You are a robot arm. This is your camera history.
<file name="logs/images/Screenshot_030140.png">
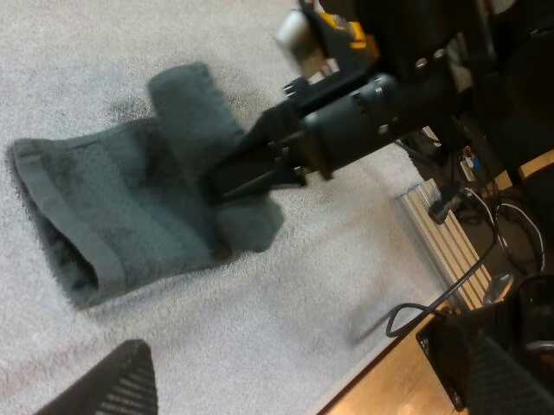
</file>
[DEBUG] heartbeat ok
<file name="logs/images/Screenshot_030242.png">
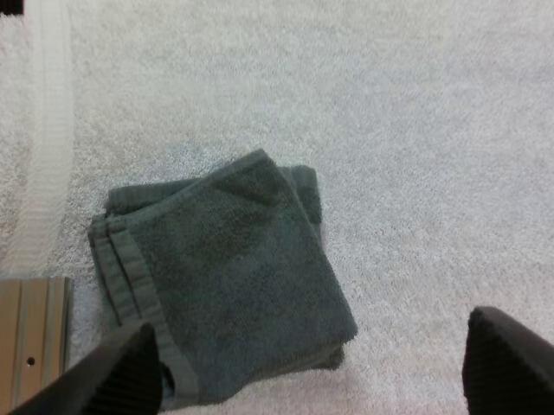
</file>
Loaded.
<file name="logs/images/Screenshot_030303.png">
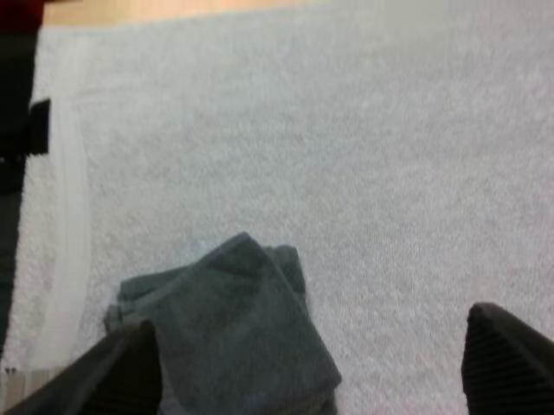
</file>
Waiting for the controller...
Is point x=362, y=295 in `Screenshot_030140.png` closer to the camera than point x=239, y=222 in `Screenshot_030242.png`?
no
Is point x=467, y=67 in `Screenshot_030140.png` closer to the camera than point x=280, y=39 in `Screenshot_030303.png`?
yes
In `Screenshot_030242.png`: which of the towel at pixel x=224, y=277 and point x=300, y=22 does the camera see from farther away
point x=300, y=22
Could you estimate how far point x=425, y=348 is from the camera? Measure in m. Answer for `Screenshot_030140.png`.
0.569
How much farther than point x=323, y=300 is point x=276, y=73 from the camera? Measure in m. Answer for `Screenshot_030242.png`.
0.110
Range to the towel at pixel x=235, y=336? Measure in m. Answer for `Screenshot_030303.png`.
0.408
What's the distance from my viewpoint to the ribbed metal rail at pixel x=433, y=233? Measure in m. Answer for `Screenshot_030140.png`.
0.636
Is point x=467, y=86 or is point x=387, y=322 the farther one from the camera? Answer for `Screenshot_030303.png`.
point x=467, y=86
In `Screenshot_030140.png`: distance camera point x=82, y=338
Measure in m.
0.368
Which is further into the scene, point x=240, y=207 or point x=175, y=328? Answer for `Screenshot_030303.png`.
point x=240, y=207
